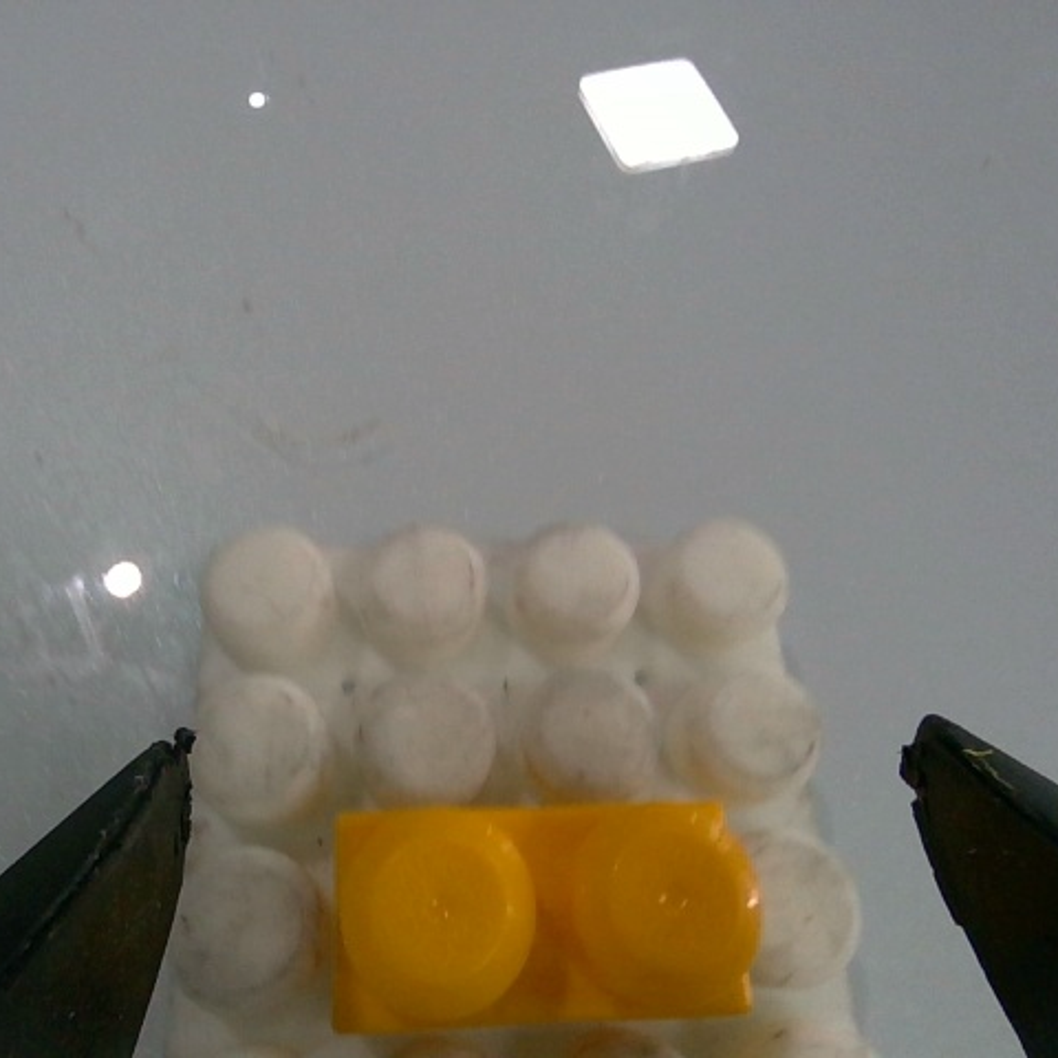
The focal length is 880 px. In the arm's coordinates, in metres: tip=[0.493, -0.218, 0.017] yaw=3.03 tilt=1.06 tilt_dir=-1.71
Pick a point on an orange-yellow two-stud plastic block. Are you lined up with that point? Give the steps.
Orange-yellow two-stud plastic block: at (591, 913)
Going straight down, the gripper lands at: (489, 798)
Gap right in the image ≈ 0.015 m
Gap up in the image ≈ -0.015 m
Image right, in the arm's axes = (cos(yaw), sin(yaw)) = (cos(3.03), sin(3.03)) = (-0.994, 0.111)
Image up, in the arm's axes = (-sin(yaw), cos(yaw)) = (-0.111, -0.994)
Move = gap right × image right + gap up × image up = 0.015 × (-0.994, 0.111) + (-0.015) × (-0.111, -0.994) = (-0.013, 0.017) m
Goal = tip + move = (0.493, -0.218) + (-0.013, 0.017) = (0.480, -0.201) m
Length of the move = √((-0.013)² + 0.017²) = 0.021 m
Lined up (within 0.02 m)? 0.021 ≥ 0.02, so no
